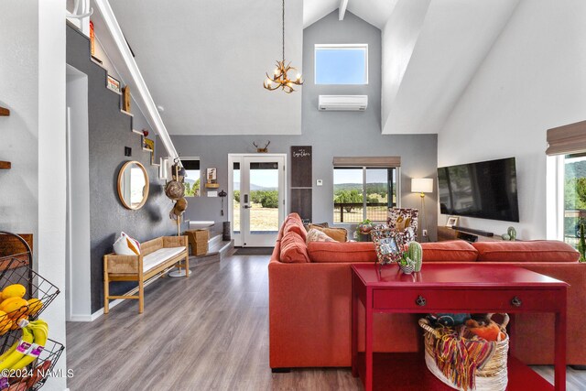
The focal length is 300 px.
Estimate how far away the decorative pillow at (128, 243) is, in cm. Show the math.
Opposite edges: (112, 244), (140, 244)
Actual size ≈ 28.8 cm
Size in pixels = 140 − 112 = 28 px
Distance = focal length × actual size / size in pixels = 300 × 28.8 / 28 = 308.6 cm
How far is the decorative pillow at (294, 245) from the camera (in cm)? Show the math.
Opposite edges: (292, 231), (292, 263)
Actual size ≈ 21.9 cm
Size in pixels = 263 − 231 = 32 px
Distance = focal length × actual size / size in pixels = 300 × 21.9 / 32 = 205.3 cm
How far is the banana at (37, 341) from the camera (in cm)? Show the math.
Opposite edges: (39, 319), (25, 366)
Actual size ≈ 18.0 cm
Size in pixels = √((39 − 25)² + (366 − 319)²) = 49 px
Distance = focal length × actual size / size in pixels = 300 × 18.0 / 49 = 110.2 cm
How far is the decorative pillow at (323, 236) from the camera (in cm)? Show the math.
Opposite edges: (306, 241), (336, 240)
Actual size ≈ 31.3 cm
Size in pixels = √((336 − 306)² + (241 − 240)²) = 30 px
Distance = focal length × actual size / size in pixels = 300 × 31.3 / 30 = 313.0 cm
